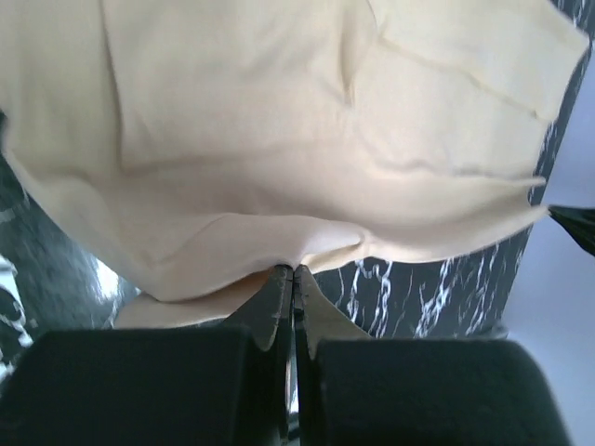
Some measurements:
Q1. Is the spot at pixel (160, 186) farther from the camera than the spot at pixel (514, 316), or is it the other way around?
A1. The spot at pixel (514, 316).

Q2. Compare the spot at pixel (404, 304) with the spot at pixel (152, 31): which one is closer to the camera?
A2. The spot at pixel (152, 31).

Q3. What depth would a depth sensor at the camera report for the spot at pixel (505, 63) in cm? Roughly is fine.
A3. About 42cm.

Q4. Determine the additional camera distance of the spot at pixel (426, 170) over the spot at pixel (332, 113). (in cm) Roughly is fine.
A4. About 11cm.

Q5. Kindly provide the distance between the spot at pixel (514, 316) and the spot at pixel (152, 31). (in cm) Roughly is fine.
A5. About 79cm.

